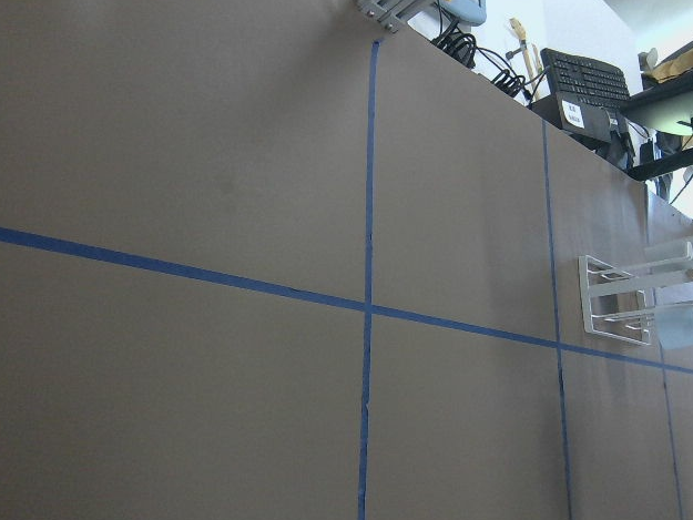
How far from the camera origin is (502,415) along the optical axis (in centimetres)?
67.5

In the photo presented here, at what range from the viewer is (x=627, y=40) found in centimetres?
158.8

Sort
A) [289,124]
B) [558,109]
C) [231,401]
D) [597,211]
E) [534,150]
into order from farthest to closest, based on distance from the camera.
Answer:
[558,109], [597,211], [534,150], [289,124], [231,401]

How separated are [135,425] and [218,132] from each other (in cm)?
26.7

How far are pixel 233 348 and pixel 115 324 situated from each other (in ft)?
0.330

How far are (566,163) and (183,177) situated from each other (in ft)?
2.390

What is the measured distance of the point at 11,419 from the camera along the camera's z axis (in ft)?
1.118

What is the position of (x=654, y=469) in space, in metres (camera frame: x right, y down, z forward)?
(0.558, 0.379, 0.927)

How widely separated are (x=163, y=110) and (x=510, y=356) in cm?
53.4

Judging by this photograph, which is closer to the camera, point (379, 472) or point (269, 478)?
point (269, 478)

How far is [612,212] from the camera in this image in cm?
102.3

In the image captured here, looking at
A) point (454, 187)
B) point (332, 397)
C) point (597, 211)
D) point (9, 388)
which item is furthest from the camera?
point (597, 211)

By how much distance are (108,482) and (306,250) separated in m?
0.265

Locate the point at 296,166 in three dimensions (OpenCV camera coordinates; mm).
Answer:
(-52, -97, 537)

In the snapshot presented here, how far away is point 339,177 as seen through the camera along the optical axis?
22.55 inches

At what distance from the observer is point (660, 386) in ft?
3.317

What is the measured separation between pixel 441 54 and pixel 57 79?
20.61 inches

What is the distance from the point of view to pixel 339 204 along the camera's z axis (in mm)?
565

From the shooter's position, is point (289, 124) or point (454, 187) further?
point (454, 187)

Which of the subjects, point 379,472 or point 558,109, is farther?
point 558,109

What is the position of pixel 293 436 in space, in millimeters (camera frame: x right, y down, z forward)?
(-49, 162, 473)

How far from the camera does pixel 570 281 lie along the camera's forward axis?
2.818 ft

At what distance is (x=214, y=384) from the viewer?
43.5cm
